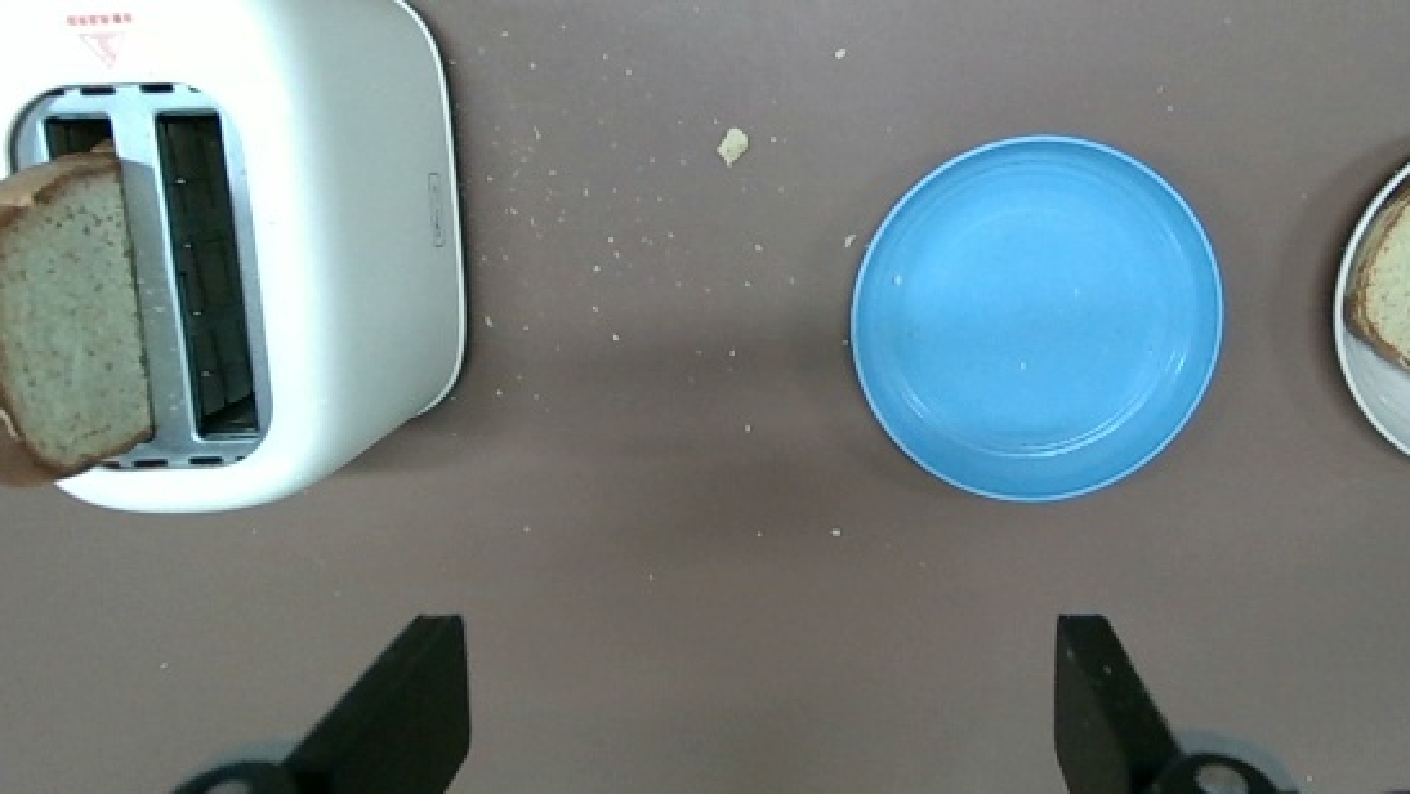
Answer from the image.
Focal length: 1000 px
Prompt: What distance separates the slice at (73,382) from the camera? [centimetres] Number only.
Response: 34.9

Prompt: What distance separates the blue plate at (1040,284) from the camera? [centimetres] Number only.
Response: 54.5

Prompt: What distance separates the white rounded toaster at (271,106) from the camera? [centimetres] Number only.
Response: 37.3

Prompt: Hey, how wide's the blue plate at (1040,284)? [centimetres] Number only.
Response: 19.9

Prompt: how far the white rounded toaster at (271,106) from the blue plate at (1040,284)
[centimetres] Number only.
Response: 37.4

